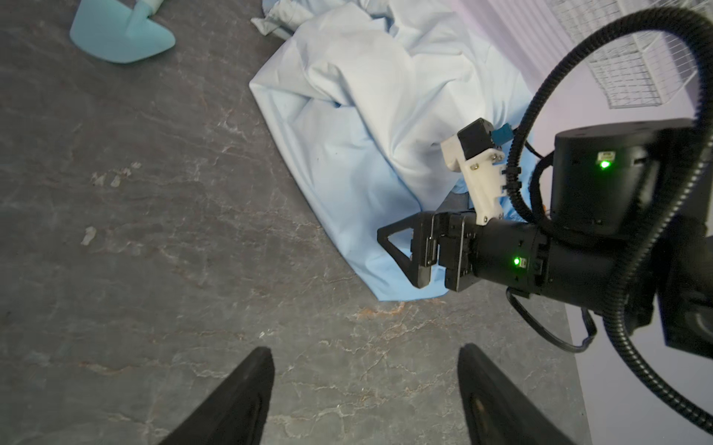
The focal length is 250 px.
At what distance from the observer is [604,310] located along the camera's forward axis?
164 millimetres

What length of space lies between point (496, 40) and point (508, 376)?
598 millimetres

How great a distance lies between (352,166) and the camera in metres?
0.310

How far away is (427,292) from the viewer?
35.6 cm

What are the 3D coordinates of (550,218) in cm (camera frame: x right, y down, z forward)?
(14.2, 0.0, 18.7)

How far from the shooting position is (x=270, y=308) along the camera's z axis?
0.263 meters

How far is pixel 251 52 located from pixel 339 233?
0.268m

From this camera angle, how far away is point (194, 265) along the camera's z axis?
236mm

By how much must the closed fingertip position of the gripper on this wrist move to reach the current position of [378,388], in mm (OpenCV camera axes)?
(22, 142, 210)

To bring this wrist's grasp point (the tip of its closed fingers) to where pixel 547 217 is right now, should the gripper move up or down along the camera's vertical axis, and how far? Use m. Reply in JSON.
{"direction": "up", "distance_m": 0.052}

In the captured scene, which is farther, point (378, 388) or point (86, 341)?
point (378, 388)

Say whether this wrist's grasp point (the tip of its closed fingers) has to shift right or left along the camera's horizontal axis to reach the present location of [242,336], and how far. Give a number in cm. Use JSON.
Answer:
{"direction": "left", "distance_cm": 11.4}

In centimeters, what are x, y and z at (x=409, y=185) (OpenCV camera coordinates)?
(6.3, -4.1, 32.5)

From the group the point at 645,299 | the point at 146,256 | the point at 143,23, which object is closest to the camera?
the point at 645,299

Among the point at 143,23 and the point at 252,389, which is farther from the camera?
the point at 143,23

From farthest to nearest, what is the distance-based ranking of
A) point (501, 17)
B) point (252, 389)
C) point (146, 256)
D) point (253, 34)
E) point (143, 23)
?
1. point (501, 17)
2. point (253, 34)
3. point (143, 23)
4. point (146, 256)
5. point (252, 389)

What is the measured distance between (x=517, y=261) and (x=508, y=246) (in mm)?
13

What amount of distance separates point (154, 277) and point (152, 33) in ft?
0.810

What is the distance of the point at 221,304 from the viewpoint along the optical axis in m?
0.239

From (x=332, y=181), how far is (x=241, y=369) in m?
0.251

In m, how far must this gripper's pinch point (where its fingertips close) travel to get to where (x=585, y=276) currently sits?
0.176

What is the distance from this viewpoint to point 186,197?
250 millimetres

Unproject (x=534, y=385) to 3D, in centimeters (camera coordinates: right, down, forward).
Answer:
(34.2, 30.8, 49.3)

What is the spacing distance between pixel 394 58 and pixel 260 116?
0.595ft

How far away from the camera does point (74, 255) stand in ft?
0.638

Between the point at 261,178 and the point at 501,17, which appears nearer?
the point at 261,178

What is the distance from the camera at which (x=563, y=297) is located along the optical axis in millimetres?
188
